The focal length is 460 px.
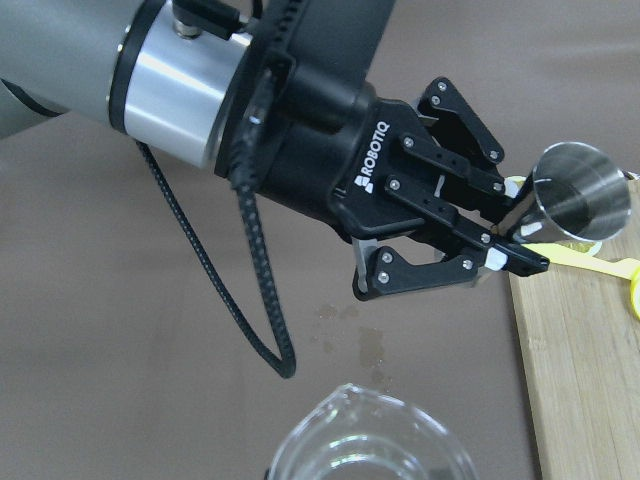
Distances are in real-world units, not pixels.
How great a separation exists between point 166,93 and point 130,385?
0.346 meters

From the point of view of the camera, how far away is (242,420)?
0.433 metres

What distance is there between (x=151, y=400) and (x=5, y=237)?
0.807 ft

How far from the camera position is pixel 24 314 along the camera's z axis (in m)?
0.467

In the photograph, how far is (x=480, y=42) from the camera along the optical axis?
62.2 centimetres

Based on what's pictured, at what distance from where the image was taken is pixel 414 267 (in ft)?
0.738

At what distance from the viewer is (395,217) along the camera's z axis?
0.752 feet

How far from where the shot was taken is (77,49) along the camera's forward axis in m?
0.180

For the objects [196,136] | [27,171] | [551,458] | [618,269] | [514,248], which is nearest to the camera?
[196,136]

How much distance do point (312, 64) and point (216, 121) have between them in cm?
6.7

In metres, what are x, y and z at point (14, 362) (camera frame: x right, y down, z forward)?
(-0.299, 0.121, 0.449)

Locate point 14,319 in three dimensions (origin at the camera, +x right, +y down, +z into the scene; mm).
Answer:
(-310, 82, 465)

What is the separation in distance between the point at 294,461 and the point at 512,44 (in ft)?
1.900

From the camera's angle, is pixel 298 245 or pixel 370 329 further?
pixel 298 245

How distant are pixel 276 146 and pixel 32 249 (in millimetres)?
412

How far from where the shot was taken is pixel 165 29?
18.4 cm

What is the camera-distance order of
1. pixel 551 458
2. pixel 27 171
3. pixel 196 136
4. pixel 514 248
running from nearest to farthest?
pixel 196 136, pixel 514 248, pixel 551 458, pixel 27 171

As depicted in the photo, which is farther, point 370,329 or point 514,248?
point 370,329

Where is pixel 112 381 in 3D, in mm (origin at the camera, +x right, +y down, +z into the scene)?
(-201, 137, 444)

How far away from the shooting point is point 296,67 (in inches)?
5.44

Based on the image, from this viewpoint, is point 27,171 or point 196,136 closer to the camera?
point 196,136

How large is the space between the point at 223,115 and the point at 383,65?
1.525 feet

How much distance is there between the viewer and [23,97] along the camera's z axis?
0.225 metres
